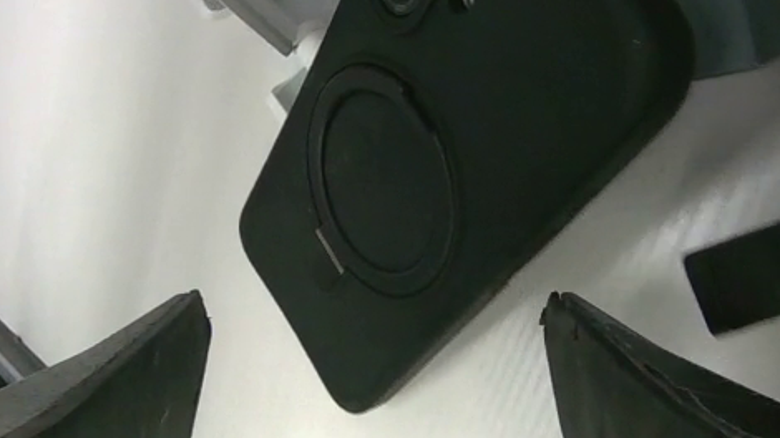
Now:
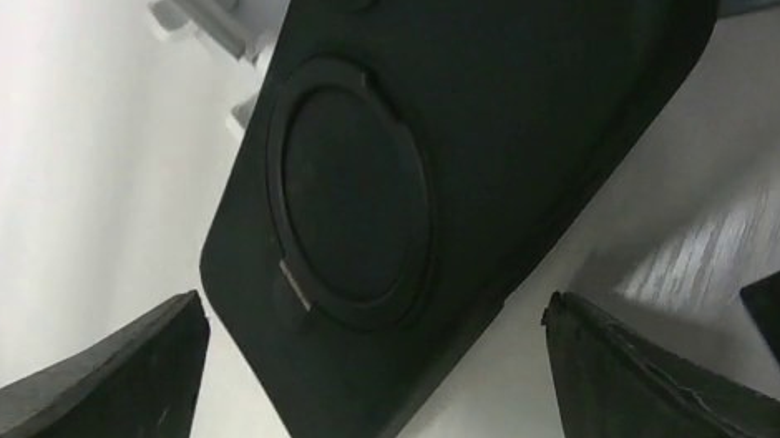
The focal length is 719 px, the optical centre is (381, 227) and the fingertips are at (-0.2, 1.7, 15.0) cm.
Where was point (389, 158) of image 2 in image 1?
[419, 159]
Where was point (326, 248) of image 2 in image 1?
[359, 223]
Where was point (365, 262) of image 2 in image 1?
[394, 239]
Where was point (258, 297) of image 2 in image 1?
[294, 257]
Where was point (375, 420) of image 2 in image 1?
[395, 367]
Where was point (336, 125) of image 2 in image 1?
[373, 123]
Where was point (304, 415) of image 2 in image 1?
[331, 358]
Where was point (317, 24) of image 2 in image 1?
[361, 37]
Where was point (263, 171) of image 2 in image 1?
[303, 152]
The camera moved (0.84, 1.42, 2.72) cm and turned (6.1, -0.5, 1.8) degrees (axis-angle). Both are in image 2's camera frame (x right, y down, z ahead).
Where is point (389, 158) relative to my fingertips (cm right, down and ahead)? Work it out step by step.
In image 1: (419, 159)
Lens distortion: small
With the camera's turn undone = (419, 159) rotated by (-6.1, 0.5, -1.8) degrees = (424, 234)
Disparity in y = 234 - 158 = 76 px
Pixels from centre = 234 - 227 = 7 px
Depth = (focal length * move down - pixels from centre * move ahead) / disparity = (719 * 1.42 - 7 * 2.72) / 76 = (1020.98 - 19.04) / 76 = 1001.94 / 76 = 13.2 cm
Right of the camera = (x - centre x) * depth / focal length = (389 - 381) * 13.2 / 719 = 0.1 cm
Down from the camera = (y - centre y) * depth / focal length = (158 - 227) * 13.2 / 719 = -1.3 cm
From the fingertips = (right, down, depth) - fingertips = (0.1, -1.3, 13.2) - (-0.2, 1.7, 15.0) = (0.3, -3.0, -1.8) cm
Between the fingers? no
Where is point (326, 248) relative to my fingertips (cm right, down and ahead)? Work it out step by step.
In image 1: (359, 223)
Lens distortion: small
With the camera's turn undone = (359, 223) rotated by (-6.1, 0.5, -1.8) degrees = (366, 300)
Disparity in y = 300 - 248 = 52 px
Pixels from centre = 300 - 227 = 73 px
Depth = (focal length * move down - pixels from centre * move ahead) / disparity = (719 * 1.42 - 73 * 2.72) / 52 = (1020.98 - 198.56) / 52 = 822.42 / 52 = 15.8 cm
Right of the camera = (x - centre x) * depth / focal length = (326 - 381) * 15.8 / 719 = -1.2 cm
Down from the camera = (y - centre y) * depth / focal length = (248 - 227) * 15.8 / 719 = 0.5 cm
From the fingertips = (right, down, depth) - fingertips = (-1.2, 0.5, 15.8) - (-0.2, 1.7, 15.0) = (-1.0, -1.2, 0.8) cm
Between the fingers? maybe
